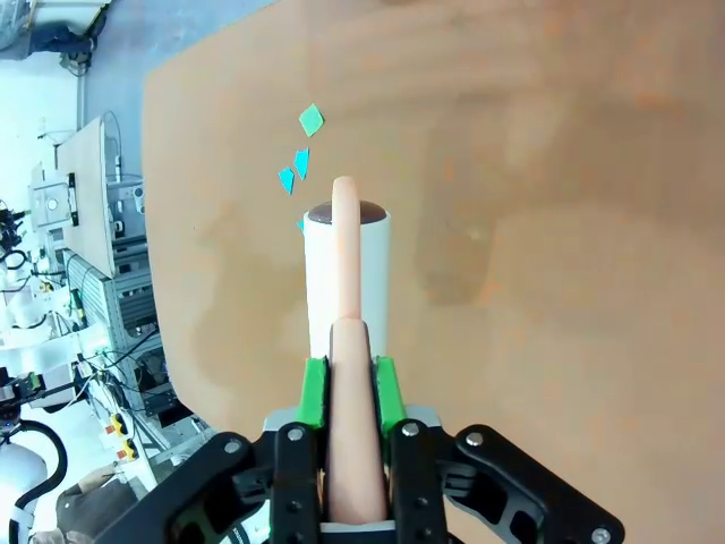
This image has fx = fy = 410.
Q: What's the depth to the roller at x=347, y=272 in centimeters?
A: 16.0cm.
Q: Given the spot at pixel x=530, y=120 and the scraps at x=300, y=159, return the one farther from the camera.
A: The scraps at x=300, y=159.
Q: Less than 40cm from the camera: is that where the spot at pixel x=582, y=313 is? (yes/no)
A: Yes.
